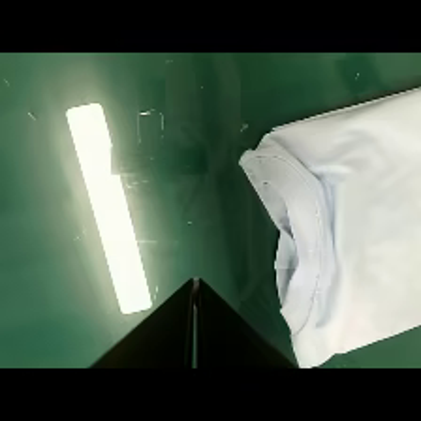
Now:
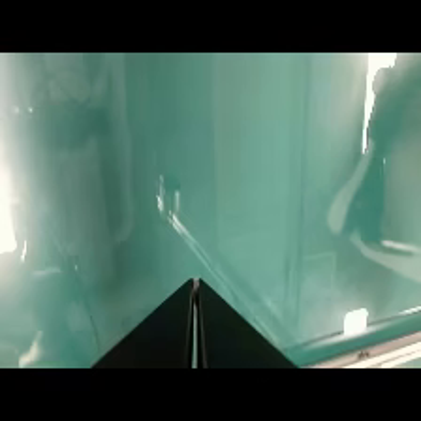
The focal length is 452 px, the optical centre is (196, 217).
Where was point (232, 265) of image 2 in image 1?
out of view
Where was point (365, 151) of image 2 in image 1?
out of view
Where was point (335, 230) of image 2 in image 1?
out of view
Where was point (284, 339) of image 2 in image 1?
out of view
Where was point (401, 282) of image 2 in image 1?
out of view
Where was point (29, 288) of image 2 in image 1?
out of view
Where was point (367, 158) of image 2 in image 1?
out of view
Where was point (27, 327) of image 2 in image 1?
out of view
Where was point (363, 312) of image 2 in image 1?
out of view
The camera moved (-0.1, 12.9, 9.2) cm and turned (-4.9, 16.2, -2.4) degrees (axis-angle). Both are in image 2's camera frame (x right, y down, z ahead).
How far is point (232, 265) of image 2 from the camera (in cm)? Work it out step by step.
In image 1: out of view, so can't triangulate
Estimated depth ≈ 40.6 cm
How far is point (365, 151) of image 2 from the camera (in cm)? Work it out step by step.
In image 1: out of view, so can't triangulate
Estimated depth ≈ 40.0 cm
